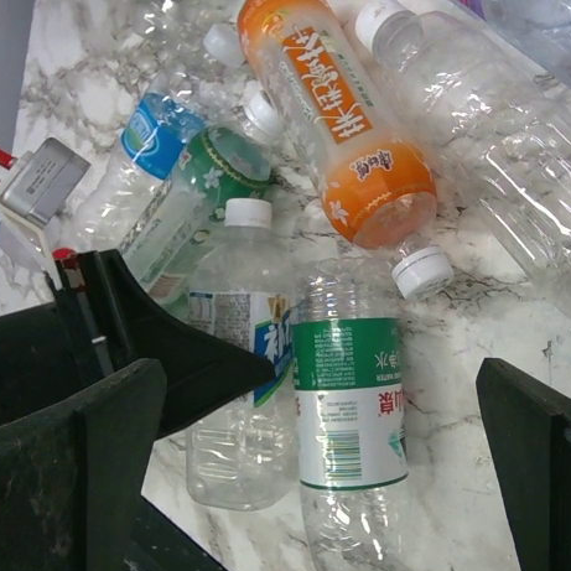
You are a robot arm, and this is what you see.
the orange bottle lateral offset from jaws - Right 23 millimeters.
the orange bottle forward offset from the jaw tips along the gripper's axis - 150 millimeters.
